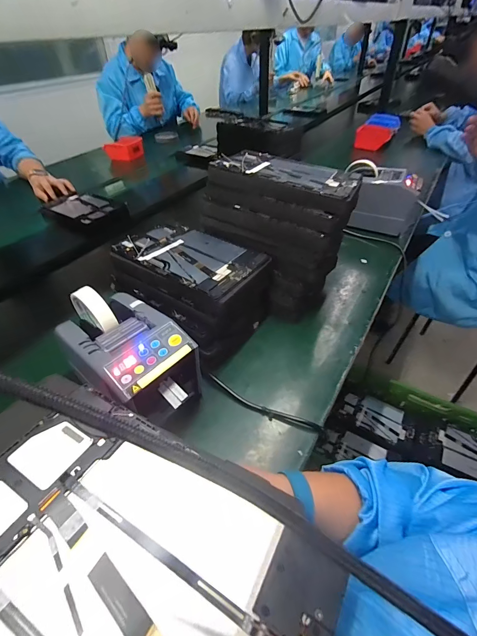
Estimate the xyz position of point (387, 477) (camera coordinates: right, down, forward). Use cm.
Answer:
(14.8, 15.9, 30.6)

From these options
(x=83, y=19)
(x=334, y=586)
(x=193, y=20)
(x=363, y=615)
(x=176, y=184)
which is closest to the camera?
(x=334, y=586)

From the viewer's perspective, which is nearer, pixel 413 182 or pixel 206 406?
pixel 206 406

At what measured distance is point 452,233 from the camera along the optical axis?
101.2 centimetres

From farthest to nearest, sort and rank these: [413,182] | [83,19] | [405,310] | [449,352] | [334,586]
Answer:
[449,352]
[405,310]
[413,182]
[83,19]
[334,586]

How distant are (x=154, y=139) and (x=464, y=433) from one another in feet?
5.876

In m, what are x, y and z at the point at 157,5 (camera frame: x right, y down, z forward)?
(-0.110, -0.426, 0.420)

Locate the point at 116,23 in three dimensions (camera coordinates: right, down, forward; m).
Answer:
(-0.152, -0.367, 0.384)

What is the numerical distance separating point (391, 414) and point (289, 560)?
0.993 m

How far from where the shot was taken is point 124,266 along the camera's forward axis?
1.711ft

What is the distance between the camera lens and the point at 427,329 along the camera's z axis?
1535 millimetres

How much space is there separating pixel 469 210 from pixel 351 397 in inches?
27.88

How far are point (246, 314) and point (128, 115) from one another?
1.428 m

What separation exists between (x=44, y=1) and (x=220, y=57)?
7.806 feet

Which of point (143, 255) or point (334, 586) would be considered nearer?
point (334, 586)

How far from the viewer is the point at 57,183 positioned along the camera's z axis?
988 millimetres

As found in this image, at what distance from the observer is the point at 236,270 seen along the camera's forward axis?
18.98 inches

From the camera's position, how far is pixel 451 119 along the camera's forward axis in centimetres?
145.8

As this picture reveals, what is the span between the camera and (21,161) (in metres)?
1.131

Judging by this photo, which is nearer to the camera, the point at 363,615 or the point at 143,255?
the point at 363,615

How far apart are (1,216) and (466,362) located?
2219mm

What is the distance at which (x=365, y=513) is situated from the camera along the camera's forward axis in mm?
279

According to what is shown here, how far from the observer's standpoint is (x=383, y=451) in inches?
37.21
